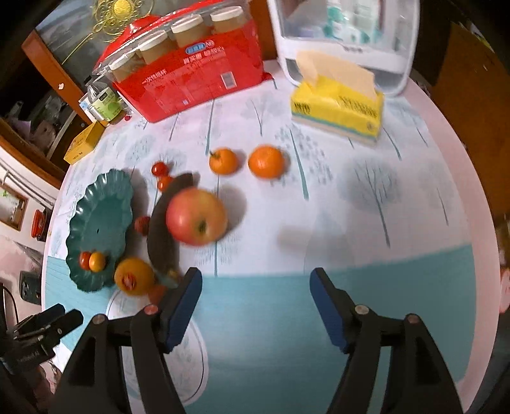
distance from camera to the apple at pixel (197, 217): 19 cm
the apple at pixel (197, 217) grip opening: 7 cm
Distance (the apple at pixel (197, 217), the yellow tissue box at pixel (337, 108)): 22 cm
